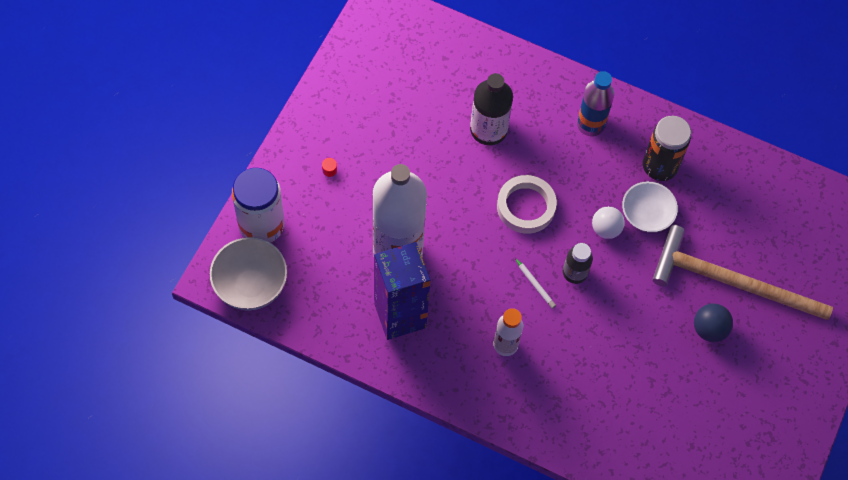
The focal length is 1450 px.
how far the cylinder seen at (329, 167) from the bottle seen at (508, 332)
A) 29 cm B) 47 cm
B
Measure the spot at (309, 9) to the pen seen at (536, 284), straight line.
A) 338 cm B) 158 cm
B
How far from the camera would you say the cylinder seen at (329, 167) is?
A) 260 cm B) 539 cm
A
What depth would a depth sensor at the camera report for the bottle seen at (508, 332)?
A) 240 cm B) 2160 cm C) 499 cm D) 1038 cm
A
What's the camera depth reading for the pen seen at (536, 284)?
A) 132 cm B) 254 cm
B
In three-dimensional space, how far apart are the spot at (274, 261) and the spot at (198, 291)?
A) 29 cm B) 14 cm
B
